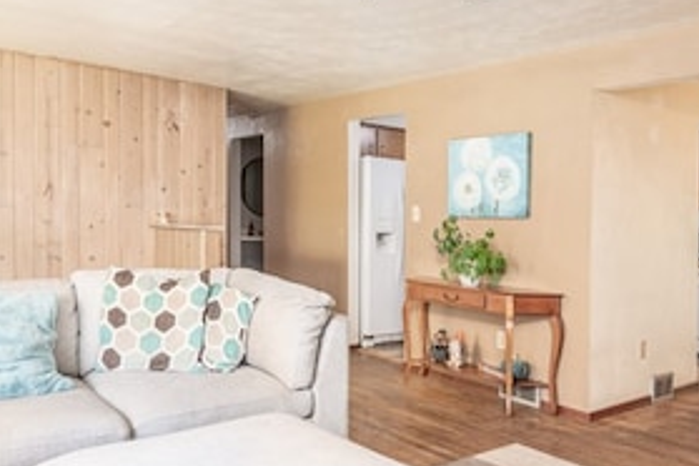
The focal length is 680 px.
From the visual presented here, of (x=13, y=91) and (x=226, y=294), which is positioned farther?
(x=13, y=91)

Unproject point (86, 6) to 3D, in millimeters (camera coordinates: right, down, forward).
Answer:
(-1360, -1165, 3591)

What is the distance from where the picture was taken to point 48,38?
14.1 feet

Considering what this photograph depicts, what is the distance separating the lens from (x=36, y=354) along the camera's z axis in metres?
2.53

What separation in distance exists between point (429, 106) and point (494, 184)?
90 centimetres

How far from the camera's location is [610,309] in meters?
4.16

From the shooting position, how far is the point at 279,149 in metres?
6.78

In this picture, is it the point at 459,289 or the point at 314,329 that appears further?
the point at 459,289

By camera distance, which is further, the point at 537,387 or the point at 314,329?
the point at 537,387

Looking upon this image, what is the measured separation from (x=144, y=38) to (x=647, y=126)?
323cm

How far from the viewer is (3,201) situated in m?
4.65

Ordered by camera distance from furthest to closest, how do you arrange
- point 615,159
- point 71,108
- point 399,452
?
1. point 71,108
2. point 615,159
3. point 399,452

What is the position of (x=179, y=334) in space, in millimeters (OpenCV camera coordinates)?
(-725, 439, 2890)

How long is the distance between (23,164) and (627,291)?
13.5ft

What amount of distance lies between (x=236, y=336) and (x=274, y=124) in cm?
422

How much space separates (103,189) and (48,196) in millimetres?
398

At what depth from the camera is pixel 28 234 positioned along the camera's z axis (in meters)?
4.75

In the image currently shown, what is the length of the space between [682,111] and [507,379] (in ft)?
7.44

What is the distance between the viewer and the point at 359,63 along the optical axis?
4755mm

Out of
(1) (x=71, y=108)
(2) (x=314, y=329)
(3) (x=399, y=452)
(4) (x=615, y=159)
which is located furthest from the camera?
(1) (x=71, y=108)

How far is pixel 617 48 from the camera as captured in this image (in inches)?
154

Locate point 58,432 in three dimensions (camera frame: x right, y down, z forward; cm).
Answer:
(-94, 65, 219)

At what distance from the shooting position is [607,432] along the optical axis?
12.3ft
